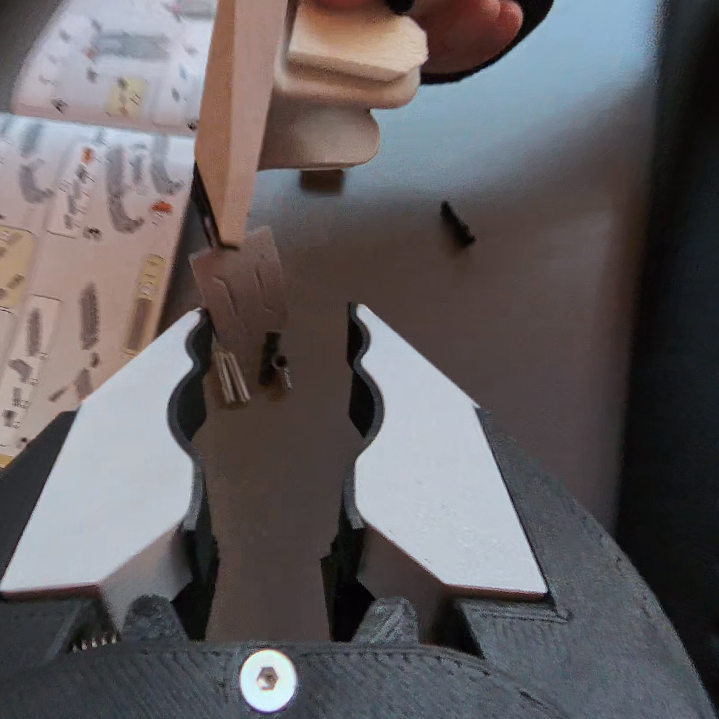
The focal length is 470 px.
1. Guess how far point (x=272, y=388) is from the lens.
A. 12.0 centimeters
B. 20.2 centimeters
B.
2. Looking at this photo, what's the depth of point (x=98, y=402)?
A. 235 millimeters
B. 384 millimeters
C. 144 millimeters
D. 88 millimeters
D.
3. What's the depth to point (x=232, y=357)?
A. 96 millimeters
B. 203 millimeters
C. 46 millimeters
B.
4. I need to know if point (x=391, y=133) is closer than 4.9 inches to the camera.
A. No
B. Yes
A.
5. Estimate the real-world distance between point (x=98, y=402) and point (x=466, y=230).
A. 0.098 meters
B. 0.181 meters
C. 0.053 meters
B.
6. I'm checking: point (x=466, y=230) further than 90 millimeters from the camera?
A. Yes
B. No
A.
